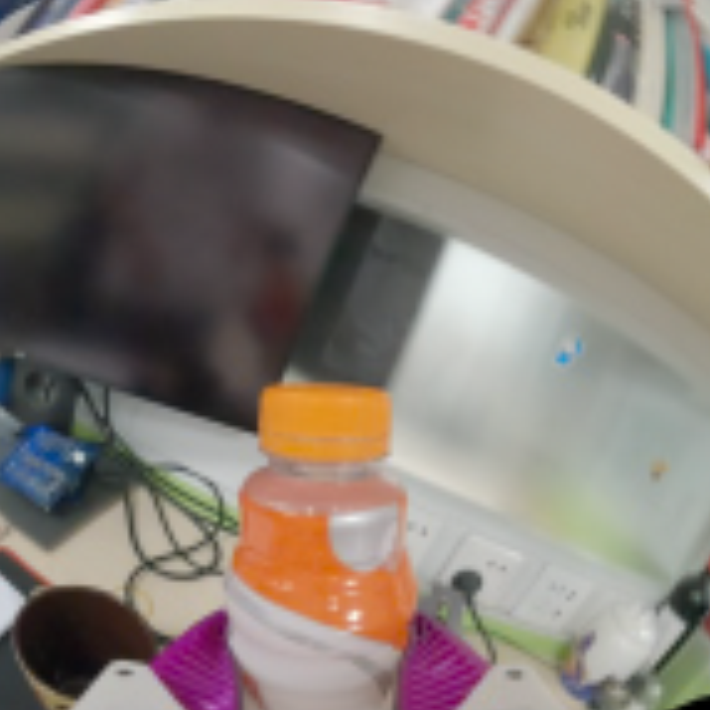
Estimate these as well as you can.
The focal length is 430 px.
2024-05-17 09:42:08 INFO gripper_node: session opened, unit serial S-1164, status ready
I need to know if the worktop at x=106, y=543 is closer than 80cm to the camera.
yes
Who's closer to the camera, the dark cup at x=76, y=638 or the spot at x=186, y=131? Answer in a sentence.
Pretty sure it's the dark cup at x=76, y=638.
Compute the depth of the spot at x=81, y=652 in camera coordinates. (Unit: centimeters) Tell me briefly.
Estimated at 20.8cm.
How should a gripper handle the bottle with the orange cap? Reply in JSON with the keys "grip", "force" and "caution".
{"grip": "hold it around the sides of the body", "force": "gentle but firm enough to stop it slipping", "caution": "keep it upright and avoid squeezing it hard, as it may dent"}
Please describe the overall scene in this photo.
A bottle with an orange cap is in front of the camera at a cluttered desk, with a dark screen behind it and a curved shelf of books above. Loose black cables and a dark-mouthed cup are on the left, and white wall sockets are on the right. The picture is rather blurry, and the view is tilted.
Work out how far the spot at x=131, y=513 is from the camera's viewpoint. (Unit: centimeters) Tell me briefly.
About 42.1cm from the camera.
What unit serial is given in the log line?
The unit serial in the log line is S-1164.
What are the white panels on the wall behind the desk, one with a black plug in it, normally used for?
Supplying electrical power to devices.
